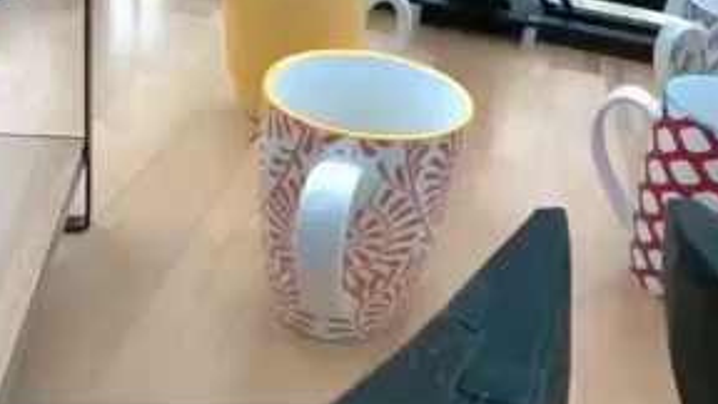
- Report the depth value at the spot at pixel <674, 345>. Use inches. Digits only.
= 3.6
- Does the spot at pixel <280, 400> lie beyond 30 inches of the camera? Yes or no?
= no
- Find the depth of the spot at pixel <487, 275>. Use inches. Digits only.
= 3.3
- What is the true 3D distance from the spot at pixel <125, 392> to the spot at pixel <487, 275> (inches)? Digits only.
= 10.5
